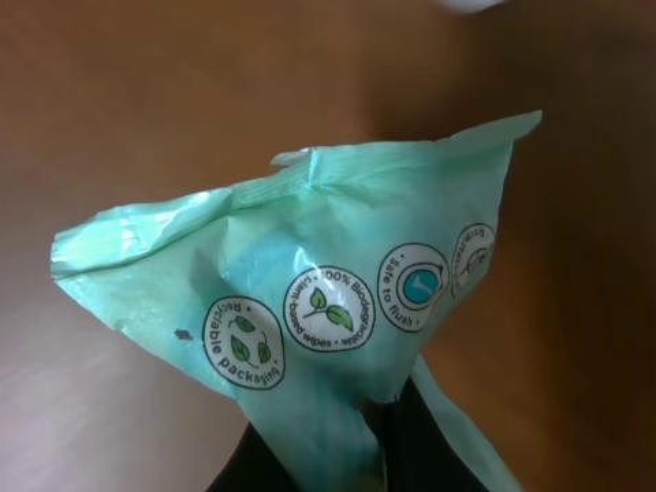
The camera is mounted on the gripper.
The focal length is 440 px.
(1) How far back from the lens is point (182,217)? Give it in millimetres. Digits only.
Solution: 72
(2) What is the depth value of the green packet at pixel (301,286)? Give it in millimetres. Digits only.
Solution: 65
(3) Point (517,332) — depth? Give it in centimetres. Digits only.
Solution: 24
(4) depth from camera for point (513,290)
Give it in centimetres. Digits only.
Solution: 24
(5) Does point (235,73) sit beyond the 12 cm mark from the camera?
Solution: Yes.
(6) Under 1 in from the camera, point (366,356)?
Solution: No.
